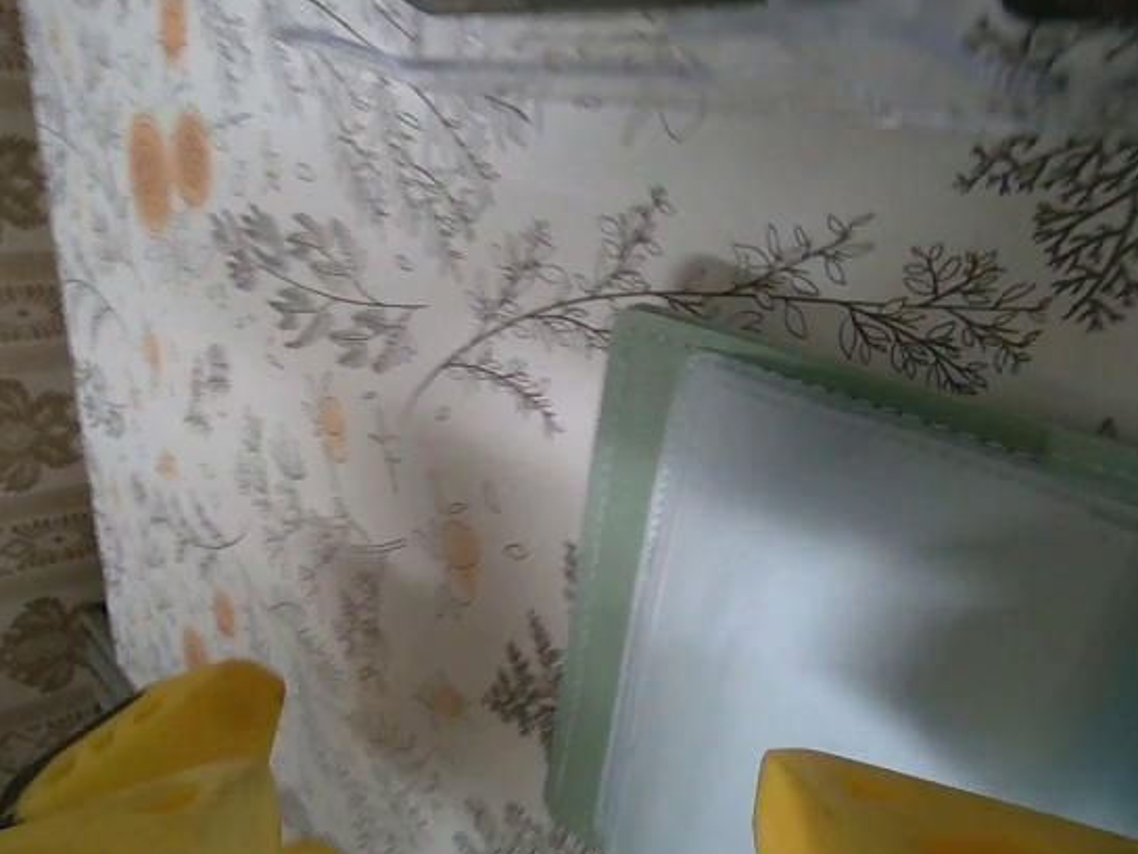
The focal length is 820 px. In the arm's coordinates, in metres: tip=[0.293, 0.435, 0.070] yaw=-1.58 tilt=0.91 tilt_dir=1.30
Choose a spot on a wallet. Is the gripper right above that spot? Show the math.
Wallet: pixel (861, 564)
Spot straight below the gripper: (763, 665)
Error right in the image: about 0.014 m
Error up in the image: about 0.019 m
Image right, in the arm's axes = (cos(yaw), sin(yaw)) = (cos(-1.58), sin(-1.58)) = (-0.009, -1.000)
Image up, in the arm's axes = (-sin(yaw), cos(yaw)) = (1.000, -0.009)
Move = error right * image right + error up * image up = 0.014 * (-0.009, -1.000) + 0.019 * (1.000, -0.009) = (0.019, -0.014) m
New position = tip + move = (0.293, 0.435) + (0.019, -0.014) = (0.312, 0.421) m
Distance to move = sqrt(0.019^2 + (-0.014)^2) = 0.024 m
Lined up (within 0.02 m)? 0.024 >= 0.02, so no
